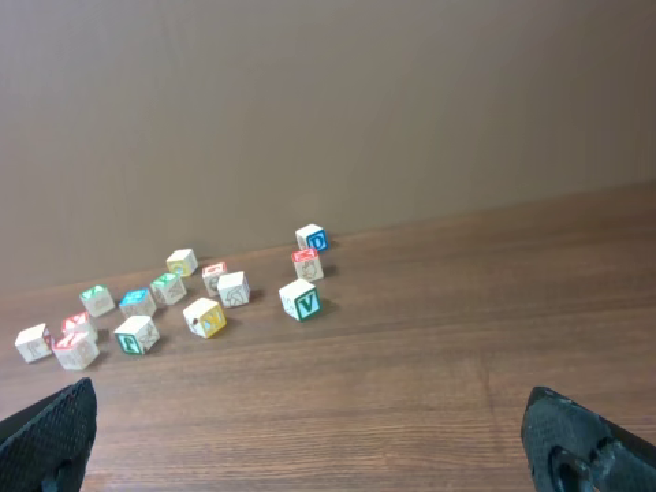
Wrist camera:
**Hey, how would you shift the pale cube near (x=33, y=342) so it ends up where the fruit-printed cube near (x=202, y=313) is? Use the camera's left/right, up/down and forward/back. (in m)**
right: 0.211, up: 0.042, back: 0.051

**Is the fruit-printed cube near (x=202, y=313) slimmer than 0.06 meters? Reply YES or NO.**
YES

